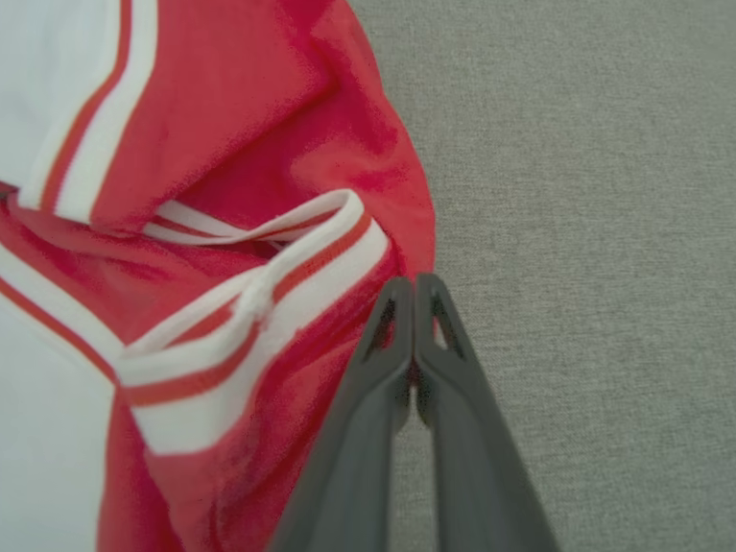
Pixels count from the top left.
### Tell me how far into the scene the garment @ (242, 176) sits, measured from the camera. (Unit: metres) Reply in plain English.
The garment @ (242, 176) sits about 0.160 m away.

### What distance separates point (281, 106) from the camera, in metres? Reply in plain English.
Looks like 0.154 m.

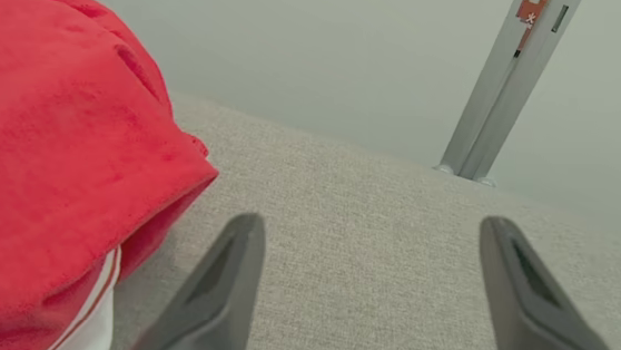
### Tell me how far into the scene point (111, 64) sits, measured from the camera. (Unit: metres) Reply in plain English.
Point (111, 64) sits about 0.215 m away.

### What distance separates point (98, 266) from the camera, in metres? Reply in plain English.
Looks like 0.189 m.

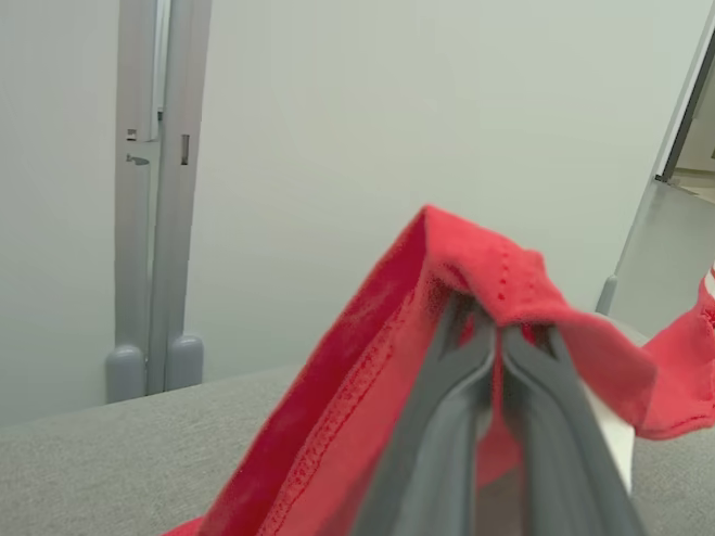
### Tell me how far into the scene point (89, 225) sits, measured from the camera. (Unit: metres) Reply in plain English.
Point (89, 225) sits about 0.623 m away.

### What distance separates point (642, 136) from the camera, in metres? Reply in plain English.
Looks like 1.010 m.

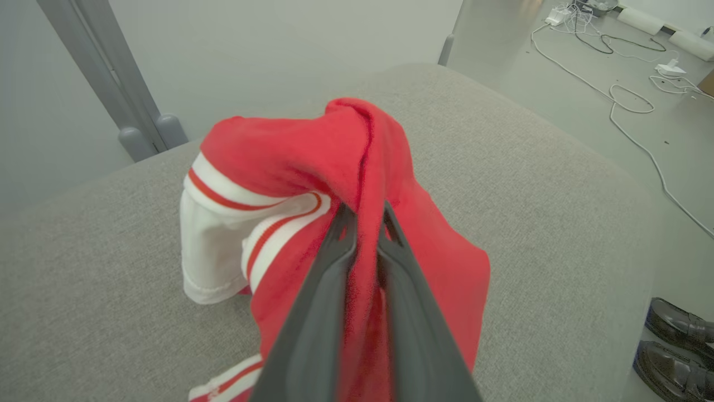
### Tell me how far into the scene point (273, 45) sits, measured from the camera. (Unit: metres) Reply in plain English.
Point (273, 45) sits about 0.570 m away.

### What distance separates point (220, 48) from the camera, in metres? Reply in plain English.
Looks like 0.506 m.

